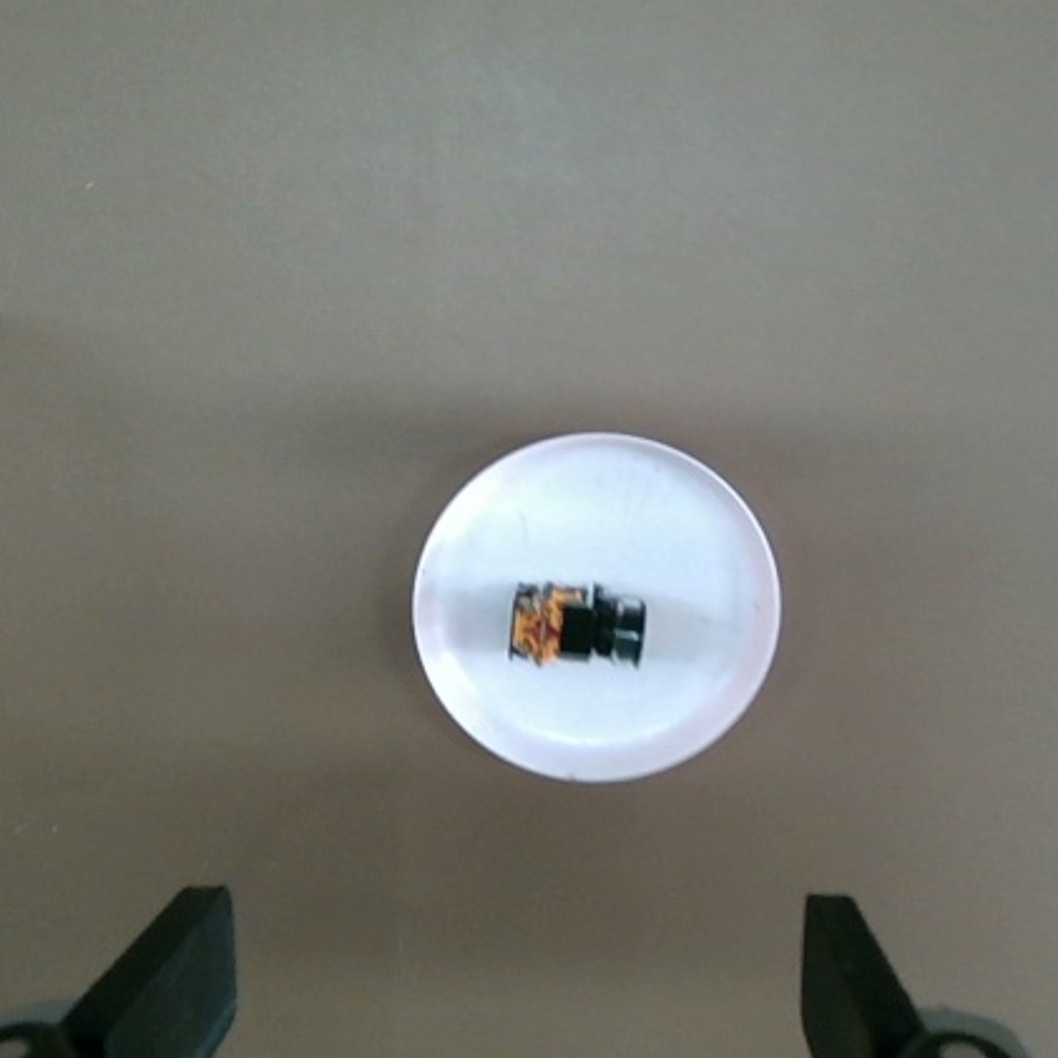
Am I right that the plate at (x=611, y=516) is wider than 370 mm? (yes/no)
no
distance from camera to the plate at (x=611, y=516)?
49.5 cm
